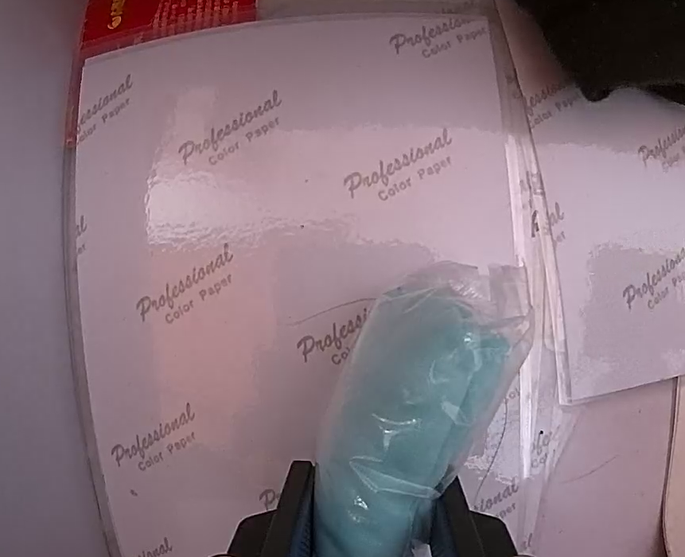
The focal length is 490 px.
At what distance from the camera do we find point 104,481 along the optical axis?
16.7 cm

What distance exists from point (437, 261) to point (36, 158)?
152 millimetres

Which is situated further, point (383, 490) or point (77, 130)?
point (77, 130)

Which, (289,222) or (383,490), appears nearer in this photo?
(383,490)

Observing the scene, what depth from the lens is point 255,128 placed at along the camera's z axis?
17.0 cm

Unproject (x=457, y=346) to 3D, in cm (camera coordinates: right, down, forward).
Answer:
(2.4, 1.4, 9.9)

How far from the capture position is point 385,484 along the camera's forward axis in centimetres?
9.8

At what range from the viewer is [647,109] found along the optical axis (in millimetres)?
149

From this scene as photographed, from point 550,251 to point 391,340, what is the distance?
73 millimetres

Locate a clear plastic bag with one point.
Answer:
(406, 393)

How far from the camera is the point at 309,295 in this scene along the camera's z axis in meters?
0.165

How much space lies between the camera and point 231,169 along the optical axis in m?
0.169

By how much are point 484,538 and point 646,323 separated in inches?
4.20

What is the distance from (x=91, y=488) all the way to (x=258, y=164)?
0.144m

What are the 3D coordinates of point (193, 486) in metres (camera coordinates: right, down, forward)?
(-0.055, 0.074, 0.164)

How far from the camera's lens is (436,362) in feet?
0.327

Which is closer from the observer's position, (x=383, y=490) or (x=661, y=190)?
(x=383, y=490)

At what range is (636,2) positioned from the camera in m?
0.110
